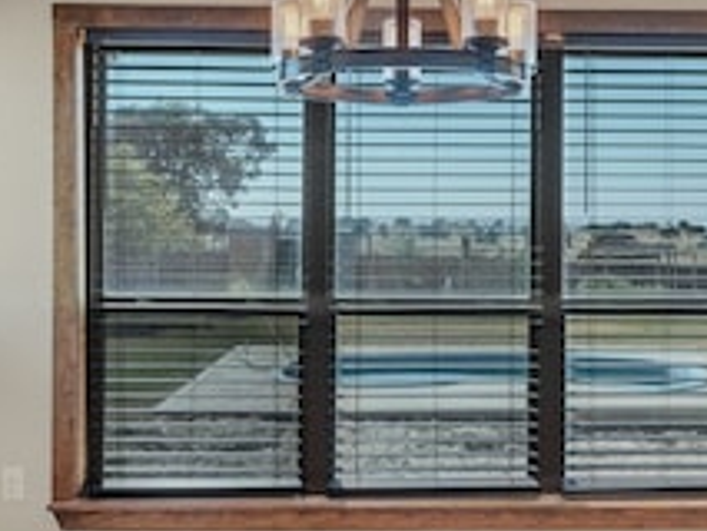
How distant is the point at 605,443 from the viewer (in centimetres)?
393

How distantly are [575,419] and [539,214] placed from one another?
827 millimetres

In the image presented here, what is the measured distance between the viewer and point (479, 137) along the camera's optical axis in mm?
3874

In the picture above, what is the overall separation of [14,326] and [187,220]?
2.47 ft

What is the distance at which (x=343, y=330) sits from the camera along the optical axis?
3.92m

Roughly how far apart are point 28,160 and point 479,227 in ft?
5.72

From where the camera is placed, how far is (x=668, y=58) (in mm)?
3853

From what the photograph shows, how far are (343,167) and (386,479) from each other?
48.6 inches

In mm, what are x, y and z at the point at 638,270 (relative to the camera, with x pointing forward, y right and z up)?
(3897, 1137, -16)

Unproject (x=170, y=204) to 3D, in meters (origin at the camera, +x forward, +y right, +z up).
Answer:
(3.90, -0.70, 0.24)

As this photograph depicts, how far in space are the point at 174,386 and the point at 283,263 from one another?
0.64m

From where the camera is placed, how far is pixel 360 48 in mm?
2093

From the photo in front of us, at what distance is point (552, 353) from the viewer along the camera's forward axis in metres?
3.90

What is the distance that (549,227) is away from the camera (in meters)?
3.89

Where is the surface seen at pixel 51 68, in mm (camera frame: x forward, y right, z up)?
(3796, -1133, 751)

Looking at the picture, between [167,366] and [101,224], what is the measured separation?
61cm

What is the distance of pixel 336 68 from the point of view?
2094 mm

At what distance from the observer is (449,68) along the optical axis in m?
2.12
